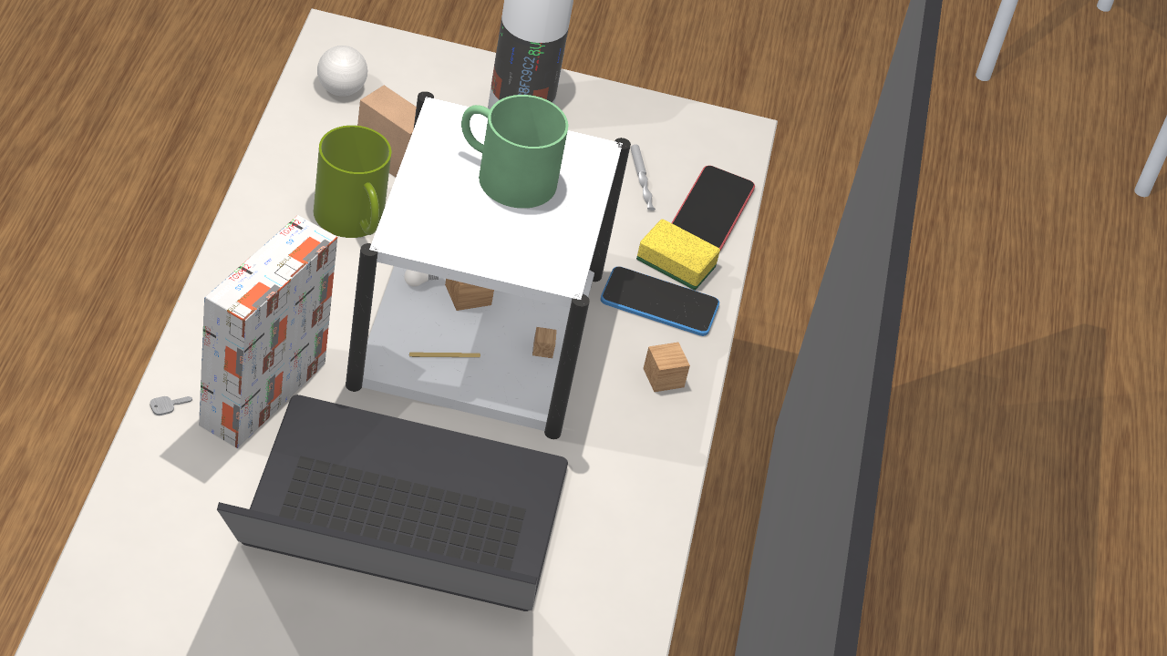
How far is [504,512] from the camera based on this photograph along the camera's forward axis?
8.493 feet

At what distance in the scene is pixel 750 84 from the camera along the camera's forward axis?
417.4 cm

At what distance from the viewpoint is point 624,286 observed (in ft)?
9.43

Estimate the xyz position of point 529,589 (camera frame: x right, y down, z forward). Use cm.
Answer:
(-5.6, 26.7, 234.9)

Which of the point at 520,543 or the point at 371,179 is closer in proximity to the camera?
the point at 520,543

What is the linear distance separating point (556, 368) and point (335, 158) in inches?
15.97

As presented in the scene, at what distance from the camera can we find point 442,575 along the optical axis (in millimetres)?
2399

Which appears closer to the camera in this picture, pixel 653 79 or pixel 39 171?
pixel 39 171

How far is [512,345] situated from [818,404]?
407 millimetres

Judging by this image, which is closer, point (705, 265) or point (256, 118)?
point (705, 265)

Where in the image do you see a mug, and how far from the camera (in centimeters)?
[520, 149], 256.3 centimeters

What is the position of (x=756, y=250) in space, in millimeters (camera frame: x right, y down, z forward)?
(292, -132, 3870)

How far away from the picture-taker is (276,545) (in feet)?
8.11

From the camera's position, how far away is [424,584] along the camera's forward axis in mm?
2501

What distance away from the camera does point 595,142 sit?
2725 mm

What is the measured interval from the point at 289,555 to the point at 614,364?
19.57 inches

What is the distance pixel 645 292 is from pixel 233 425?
1.880 feet

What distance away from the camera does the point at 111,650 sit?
2.40 m
